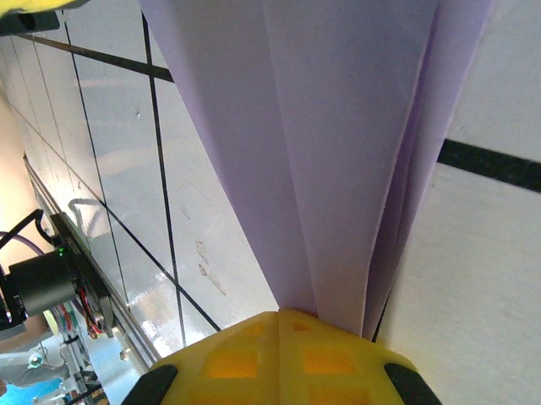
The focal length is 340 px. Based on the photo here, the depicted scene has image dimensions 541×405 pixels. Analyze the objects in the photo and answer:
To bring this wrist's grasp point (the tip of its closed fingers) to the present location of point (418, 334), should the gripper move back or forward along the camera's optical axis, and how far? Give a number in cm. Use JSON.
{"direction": "back", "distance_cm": 2.7}

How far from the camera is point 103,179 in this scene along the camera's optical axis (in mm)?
213

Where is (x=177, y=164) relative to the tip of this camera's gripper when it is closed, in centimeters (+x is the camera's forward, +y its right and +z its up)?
(3.1, -3.6, 5.0)

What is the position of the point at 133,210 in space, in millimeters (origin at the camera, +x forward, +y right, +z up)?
(184, -75, -2)

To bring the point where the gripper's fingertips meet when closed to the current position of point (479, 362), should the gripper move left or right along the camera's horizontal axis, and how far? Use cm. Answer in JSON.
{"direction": "right", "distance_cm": 3.5}

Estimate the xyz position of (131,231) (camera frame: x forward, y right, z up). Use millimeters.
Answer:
(201, -84, -15)

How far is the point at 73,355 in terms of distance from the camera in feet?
3.907

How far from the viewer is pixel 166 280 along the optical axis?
17.7 cm

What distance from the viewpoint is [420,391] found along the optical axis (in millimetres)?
54

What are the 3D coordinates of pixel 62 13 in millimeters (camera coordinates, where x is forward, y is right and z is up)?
(174, -110, 102)

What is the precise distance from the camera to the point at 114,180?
196mm

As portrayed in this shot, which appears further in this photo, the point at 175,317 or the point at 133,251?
the point at 133,251

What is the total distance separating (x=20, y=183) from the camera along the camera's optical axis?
1.971ft

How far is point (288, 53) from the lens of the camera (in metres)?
0.067

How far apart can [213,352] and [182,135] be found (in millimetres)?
74

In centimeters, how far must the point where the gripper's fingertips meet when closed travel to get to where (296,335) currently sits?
2.0

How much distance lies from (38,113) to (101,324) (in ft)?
0.761

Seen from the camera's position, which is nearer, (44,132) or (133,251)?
(133,251)

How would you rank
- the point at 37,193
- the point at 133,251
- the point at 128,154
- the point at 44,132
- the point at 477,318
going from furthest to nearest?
1. the point at 37,193
2. the point at 44,132
3. the point at 133,251
4. the point at 128,154
5. the point at 477,318

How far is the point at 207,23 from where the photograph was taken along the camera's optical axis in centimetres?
8.2

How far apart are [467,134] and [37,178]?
0.605m

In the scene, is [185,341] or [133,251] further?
[133,251]

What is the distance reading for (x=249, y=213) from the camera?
9.5 centimetres

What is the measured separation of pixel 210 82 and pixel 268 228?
0.140ft

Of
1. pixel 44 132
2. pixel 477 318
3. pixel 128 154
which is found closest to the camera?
pixel 477 318

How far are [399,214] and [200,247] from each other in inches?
3.49

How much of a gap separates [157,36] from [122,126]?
6.8 cm
